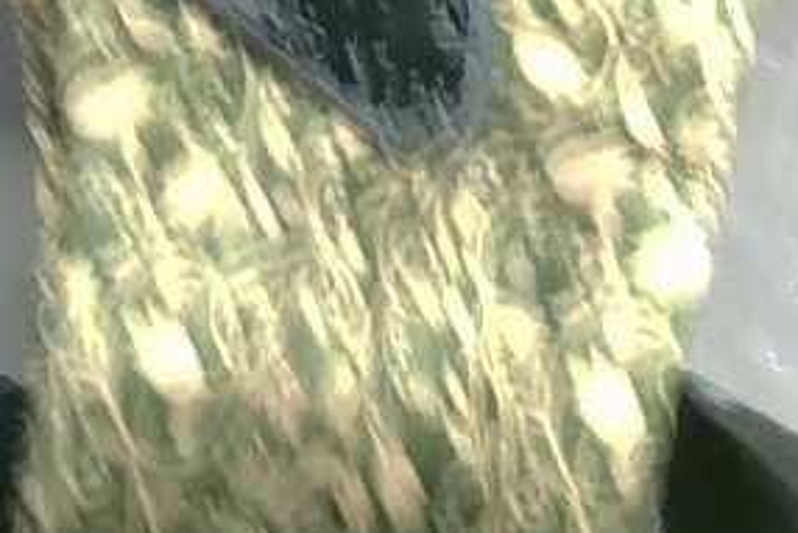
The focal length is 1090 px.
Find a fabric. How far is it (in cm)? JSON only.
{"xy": [352, 383], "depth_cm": 10.7}
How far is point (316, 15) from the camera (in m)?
0.106
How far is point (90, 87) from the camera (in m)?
0.111
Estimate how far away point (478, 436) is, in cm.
10.6
